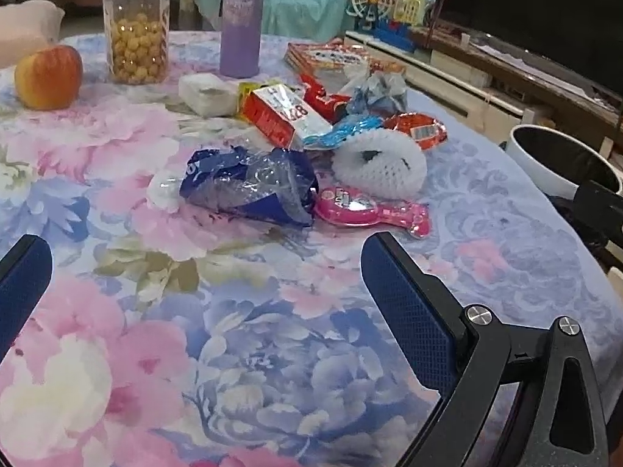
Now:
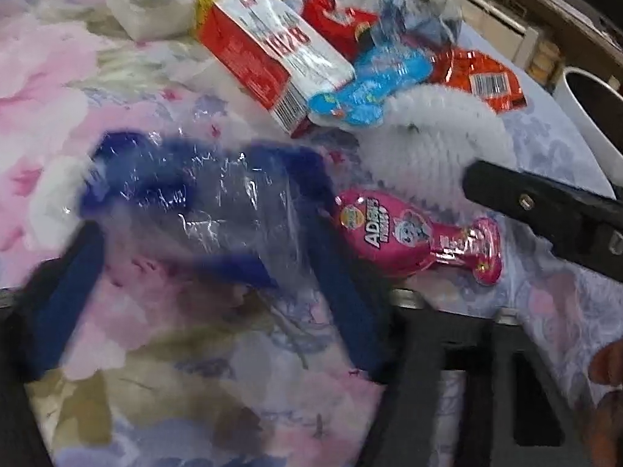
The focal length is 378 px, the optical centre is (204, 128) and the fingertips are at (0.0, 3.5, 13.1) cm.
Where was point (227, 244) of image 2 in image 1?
[262, 194]
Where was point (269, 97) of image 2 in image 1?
[284, 144]
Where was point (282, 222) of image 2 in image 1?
[288, 183]
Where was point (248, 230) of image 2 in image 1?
[272, 186]
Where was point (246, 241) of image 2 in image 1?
[272, 191]
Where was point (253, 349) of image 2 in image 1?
[275, 251]
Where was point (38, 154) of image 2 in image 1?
[149, 168]
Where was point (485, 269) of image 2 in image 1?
[417, 229]
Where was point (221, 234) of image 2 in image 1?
[259, 189]
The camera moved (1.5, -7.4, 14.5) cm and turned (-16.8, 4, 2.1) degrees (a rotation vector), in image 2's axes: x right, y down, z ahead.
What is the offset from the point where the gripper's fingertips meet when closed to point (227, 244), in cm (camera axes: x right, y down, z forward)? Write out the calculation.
Same point in image 1: (262, 194)
Lens distortion: small
With the camera's turn undone = (262, 194) rotated by (16.8, -4, -2.1) degrees = (235, 81)
Shift in y = 81 - 244 = -163 px
Pixels from centre = 81 - 128 = -47 px
Depth = (focal length * move down - pixels from centre * move ahead) / shift = (378 * (-7.4) - (-47) * 14.5) / (-163) = (-2797.2 - (-681.5)) / (-163) = -2115.7 / (-163) = 13.0 cm
Right of the camera = (x - centre x) * depth / focal length = (227 - 204) * 13.0 / 378 = 0.8 cm
Down from the camera = (y - centre y) * depth / focal length = (244 - 128) * 13.0 / 378 = 4.0 cm
Offset = (right, down, depth) - fingertips = (0.8, 4.0, 13.0) - (0.0, 3.5, 13.1) = (0.8, 0.5, -0.1) cm
Between the fingers? yes
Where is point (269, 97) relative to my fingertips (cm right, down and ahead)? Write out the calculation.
Same point in image 1: (284, 144)
Lens distortion: small
With the camera's turn undone = (284, 144) rotated by (16.8, -4, -2.1) degrees = (257, 29)
Shift in y = 29 - 97 = -68 px
Pixels from centre = 29 - 128 = -99 px
Depth = (focal length * move down - pixels from centre * move ahead) / shift = (378 * (-7.4) - (-99) * 14.5) / (-68) = (-2797.2 - (-1435.5)) / (-68) = -1361.7 / (-68) = 20.0 cm
Right of the camera = (x - centre x) * depth / focal length = (269 - 204) * 20.0 / 378 = 3.4 cm
Down from the camera = (y - centre y) * depth / focal length = (97 - 128) * 20.0 / 378 = -1.6 cm
Offset = (right, down, depth) - fingertips = (3.4, -1.6, 20.0) - (0.0, 3.5, 13.1) = (3.4, -5.1, 6.9) cm
Between the fingers? no
